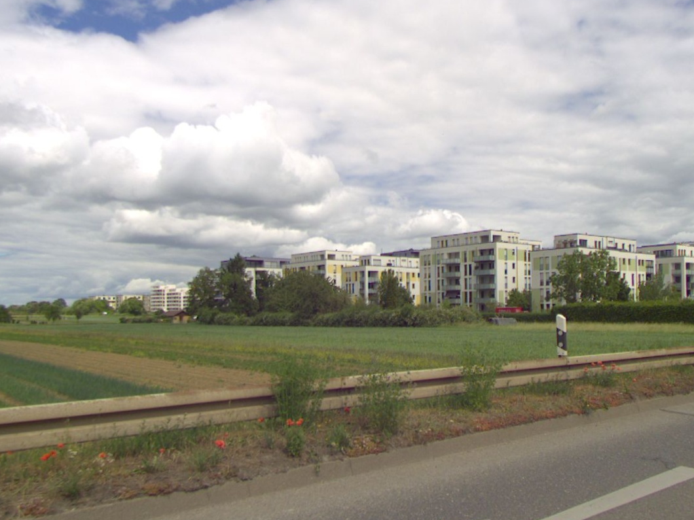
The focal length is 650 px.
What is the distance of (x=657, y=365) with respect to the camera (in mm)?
10219

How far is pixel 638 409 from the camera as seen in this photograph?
8.49 m

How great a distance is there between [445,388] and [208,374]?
22.2 metres

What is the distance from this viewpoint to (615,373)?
29.7 ft

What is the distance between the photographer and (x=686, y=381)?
9.71 metres

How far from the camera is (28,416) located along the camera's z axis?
54.1 feet

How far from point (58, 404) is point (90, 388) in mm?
3356

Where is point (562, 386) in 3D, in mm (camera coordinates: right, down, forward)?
(2780, 1582, 8374)

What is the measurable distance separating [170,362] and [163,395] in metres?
15.5

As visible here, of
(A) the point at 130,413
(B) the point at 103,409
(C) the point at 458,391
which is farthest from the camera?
(B) the point at 103,409

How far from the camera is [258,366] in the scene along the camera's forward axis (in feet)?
102

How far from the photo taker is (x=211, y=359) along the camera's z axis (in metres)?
36.2

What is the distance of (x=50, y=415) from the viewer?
689 inches

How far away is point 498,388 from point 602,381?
6.46 ft

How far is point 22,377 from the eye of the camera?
83.1ft

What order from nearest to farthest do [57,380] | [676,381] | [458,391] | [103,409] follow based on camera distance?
[458,391] → [676,381] → [103,409] → [57,380]

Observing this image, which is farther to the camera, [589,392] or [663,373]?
[663,373]

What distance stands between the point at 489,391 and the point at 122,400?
13.9 meters

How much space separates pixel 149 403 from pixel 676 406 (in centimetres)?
1408

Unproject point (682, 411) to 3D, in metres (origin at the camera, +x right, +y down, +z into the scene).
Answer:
(4.40, 1.91, 8.47)

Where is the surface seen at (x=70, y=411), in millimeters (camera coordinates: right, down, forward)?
(-7446, 3952, 17283)

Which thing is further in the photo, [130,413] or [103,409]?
[103,409]

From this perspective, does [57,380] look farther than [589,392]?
Yes
